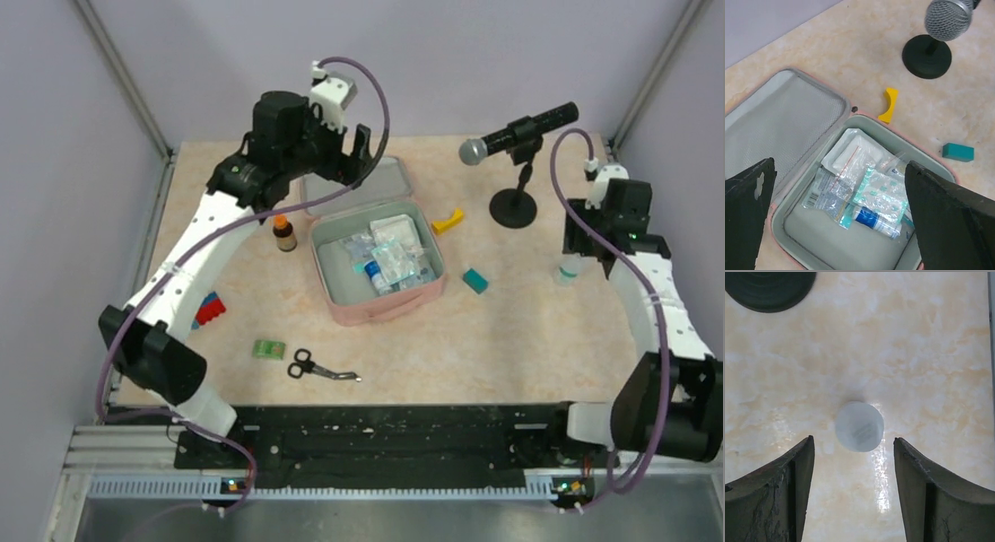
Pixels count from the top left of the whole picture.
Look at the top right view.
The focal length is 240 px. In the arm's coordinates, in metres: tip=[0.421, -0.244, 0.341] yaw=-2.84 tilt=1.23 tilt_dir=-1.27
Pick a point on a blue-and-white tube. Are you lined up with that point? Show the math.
Blue-and-white tube: at (876, 220)
Where the gripper would land, going straight down: (835, 205)
Gap right in the image ≈ 0.068 m
Gap up in the image ≈ -0.025 m
Image right, in the arm's axes = (cos(yaw), sin(yaw)) = (cos(-2.84), sin(-2.84)) = (-0.955, -0.297)
Image up, in the arm's axes = (-sin(yaw), cos(yaw)) = (0.297, -0.955)
Move = gap right × image right + gap up × image up = 0.068 × (-0.955, -0.297) + (-0.025) × (0.297, -0.955) = (-0.072, 0.004) m
Target = tip + move = (0.421, -0.244) + (-0.072, 0.004) = (0.349, -0.240) m
Length of the move = √((-0.072)² + 0.004²) = 0.072 m
Lined up (within 0.02 m)? 0.072 ≥ 0.02, so no
